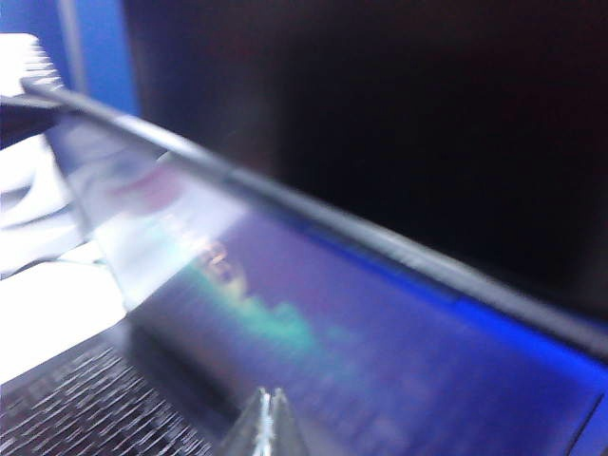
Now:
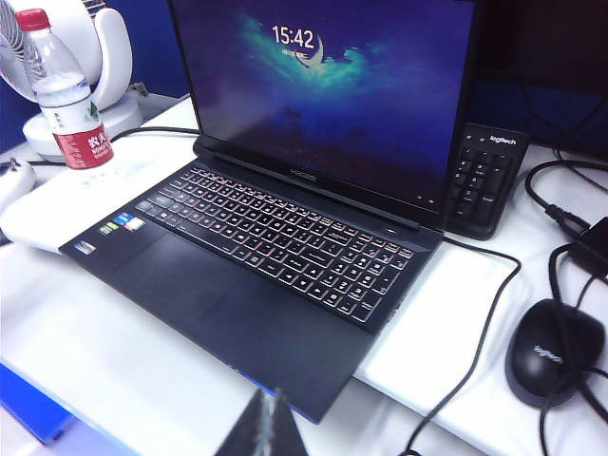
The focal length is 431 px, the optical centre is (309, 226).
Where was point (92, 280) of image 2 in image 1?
out of view
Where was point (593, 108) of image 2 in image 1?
out of view
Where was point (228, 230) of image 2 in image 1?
out of view
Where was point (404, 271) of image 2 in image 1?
out of view
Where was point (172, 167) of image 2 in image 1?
[77, 333]
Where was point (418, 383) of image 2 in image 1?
out of view
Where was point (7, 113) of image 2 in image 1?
out of view
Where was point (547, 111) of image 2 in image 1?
out of view
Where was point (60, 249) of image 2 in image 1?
out of view
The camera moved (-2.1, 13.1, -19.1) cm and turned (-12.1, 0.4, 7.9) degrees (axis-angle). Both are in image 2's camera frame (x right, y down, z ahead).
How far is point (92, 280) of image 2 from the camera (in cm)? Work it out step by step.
Same point in image 1: out of view, so can't triangulate
Estimated depth ≈ 53.3 cm
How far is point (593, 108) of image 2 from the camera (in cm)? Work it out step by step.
Same point in image 1: out of view, so can't triangulate
Estimated depth ≈ 58.0 cm
